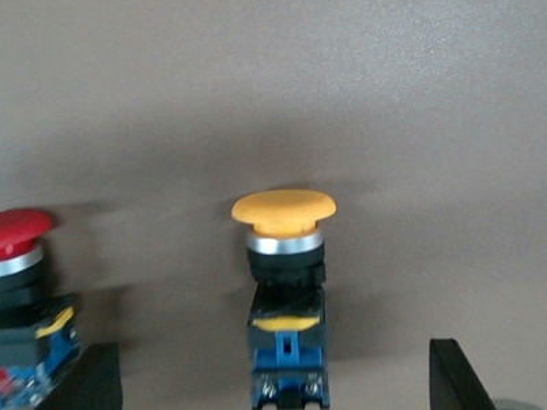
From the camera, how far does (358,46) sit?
0.208 meters

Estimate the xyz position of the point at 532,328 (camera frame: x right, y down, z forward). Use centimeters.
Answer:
(11.4, 5.4, 22.8)

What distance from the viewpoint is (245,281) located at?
0.763ft

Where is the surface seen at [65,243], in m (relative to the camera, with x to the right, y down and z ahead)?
(-0.088, 0.016, 0.234)

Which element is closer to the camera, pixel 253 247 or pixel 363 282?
pixel 253 247

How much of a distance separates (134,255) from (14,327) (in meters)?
0.051

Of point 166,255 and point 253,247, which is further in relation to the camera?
point 166,255

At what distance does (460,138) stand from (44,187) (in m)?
0.177

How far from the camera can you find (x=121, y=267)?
0.770ft

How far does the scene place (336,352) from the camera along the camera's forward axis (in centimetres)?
23.6

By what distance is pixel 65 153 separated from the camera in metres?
0.226

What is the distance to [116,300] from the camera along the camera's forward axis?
23.8cm

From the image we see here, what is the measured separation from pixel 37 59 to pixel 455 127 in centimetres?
17.5

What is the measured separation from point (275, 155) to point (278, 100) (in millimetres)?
23

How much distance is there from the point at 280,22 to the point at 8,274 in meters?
0.144

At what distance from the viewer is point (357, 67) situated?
210 millimetres

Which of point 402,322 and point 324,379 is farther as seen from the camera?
point 402,322

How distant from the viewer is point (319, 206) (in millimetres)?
201

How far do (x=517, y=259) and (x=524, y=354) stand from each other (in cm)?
4.4

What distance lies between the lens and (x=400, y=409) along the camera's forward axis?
0.786ft

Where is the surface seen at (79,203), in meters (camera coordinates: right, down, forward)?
(-0.082, -0.001, 0.230)
